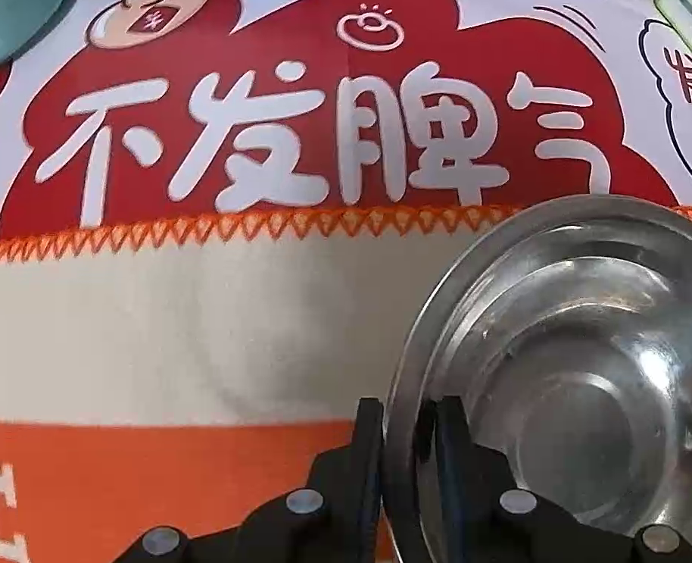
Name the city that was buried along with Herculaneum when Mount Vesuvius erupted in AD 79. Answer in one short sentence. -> The city was Pompeii.
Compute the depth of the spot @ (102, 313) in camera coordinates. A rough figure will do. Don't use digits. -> sixteen centimetres
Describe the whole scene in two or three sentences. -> A black two-fingered gripper is at the rim of a shiny metal bowl on the right. The bowl rests on a cream and orange cloth with zigzag orange stitching along its edge. Behind the cloth is a red and white printed surface with large white Chinese characters and cartoon drawings.
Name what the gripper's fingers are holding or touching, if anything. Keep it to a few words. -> The rim of a metal bowl
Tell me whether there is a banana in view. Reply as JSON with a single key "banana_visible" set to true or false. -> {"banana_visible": false}
